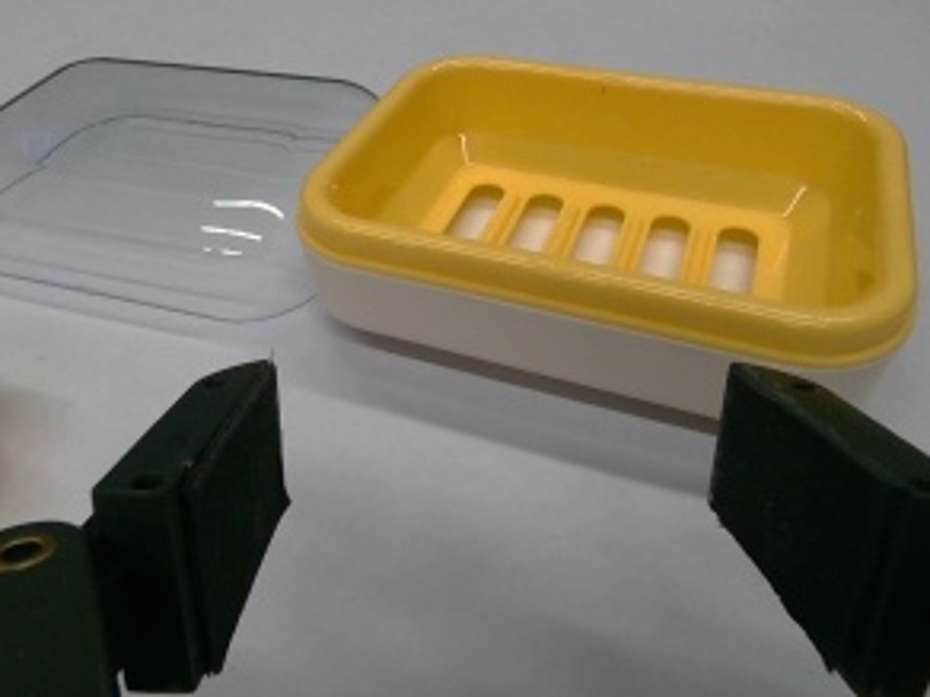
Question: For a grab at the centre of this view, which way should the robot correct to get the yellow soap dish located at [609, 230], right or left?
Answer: right

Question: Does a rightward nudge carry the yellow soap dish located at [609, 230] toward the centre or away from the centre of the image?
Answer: away from the centre

